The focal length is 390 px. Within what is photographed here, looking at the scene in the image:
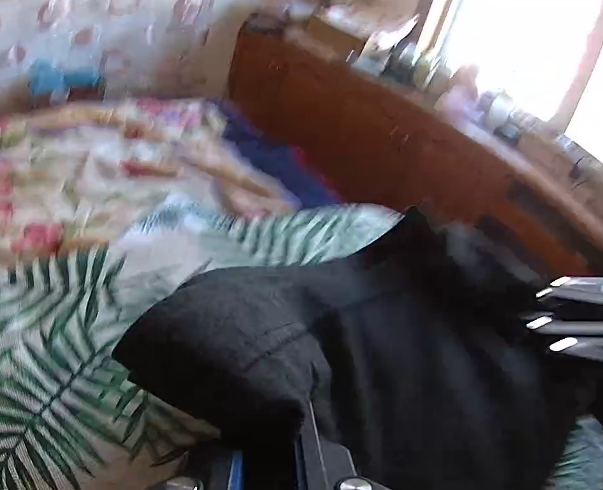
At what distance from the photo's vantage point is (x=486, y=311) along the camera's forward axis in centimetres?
21.8

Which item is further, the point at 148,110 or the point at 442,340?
the point at 148,110

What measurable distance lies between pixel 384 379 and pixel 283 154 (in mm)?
972

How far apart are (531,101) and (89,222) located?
1.518 metres

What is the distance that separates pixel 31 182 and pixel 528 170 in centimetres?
126.7

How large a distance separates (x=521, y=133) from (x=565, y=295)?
1262mm

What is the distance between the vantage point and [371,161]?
1.381 meters

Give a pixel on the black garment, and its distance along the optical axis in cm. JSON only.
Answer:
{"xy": [408, 361], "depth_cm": 16.4}

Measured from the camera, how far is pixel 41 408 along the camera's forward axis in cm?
12.1

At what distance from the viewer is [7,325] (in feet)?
0.468

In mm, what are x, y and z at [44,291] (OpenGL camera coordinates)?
(-126, -18, -166)

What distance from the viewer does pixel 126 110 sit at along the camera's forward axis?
999 mm

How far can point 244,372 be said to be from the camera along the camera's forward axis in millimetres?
102

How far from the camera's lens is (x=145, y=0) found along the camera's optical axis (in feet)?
4.449

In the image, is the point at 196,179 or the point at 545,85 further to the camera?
the point at 545,85

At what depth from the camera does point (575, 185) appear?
1102 mm

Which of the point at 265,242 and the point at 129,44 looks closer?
the point at 265,242

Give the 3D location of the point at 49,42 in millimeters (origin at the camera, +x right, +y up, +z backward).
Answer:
(-974, 887, -1217)
